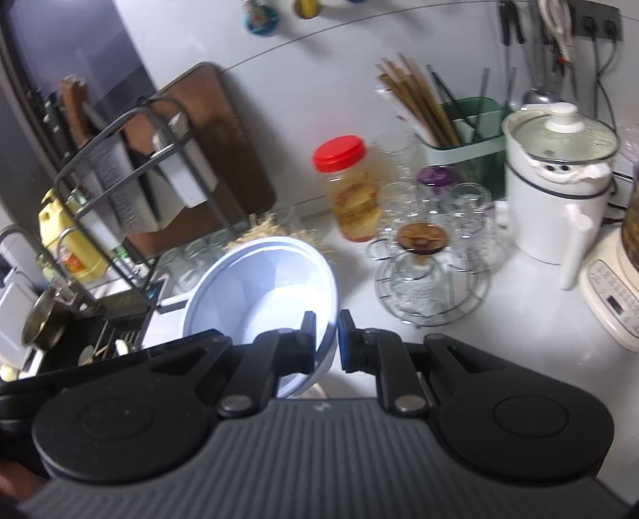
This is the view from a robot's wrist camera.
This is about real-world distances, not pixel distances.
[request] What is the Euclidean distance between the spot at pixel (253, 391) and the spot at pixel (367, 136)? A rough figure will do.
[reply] 20 in
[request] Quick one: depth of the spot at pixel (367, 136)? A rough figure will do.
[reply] 20 in
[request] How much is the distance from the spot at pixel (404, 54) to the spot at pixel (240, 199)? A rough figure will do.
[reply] 15 in
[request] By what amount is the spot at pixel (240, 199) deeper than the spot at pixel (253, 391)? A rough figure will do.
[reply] 18 in
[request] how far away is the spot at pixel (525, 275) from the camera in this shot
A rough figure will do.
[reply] 14 in
